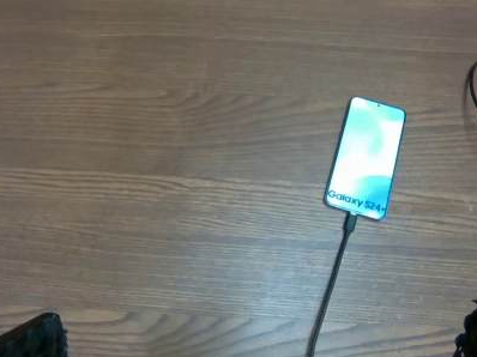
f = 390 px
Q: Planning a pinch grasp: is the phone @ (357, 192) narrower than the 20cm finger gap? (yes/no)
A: yes
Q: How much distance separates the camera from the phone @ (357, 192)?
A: about 47.4cm
